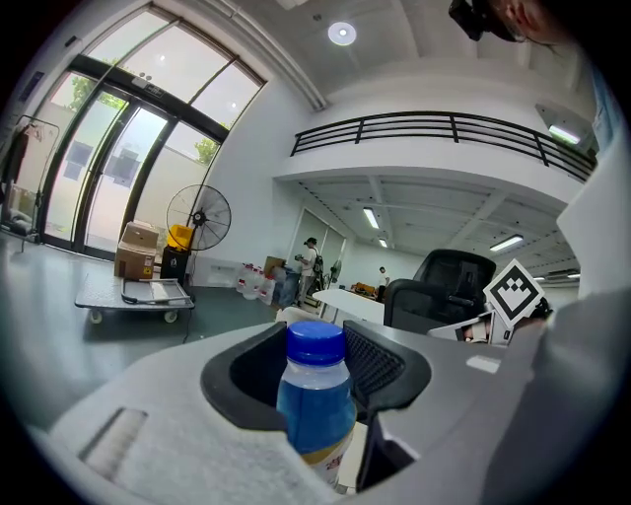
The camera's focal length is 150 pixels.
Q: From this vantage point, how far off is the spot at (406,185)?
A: 231.1 centimetres or so.
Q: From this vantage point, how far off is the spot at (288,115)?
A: 281.1 centimetres or so.
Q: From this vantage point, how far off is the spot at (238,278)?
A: 256.3 centimetres or so.
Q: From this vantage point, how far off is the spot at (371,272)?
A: 609.9 centimetres or so.
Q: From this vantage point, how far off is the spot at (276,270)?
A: 337.6 centimetres or so.
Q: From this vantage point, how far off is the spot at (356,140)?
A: 219.3 centimetres or so.
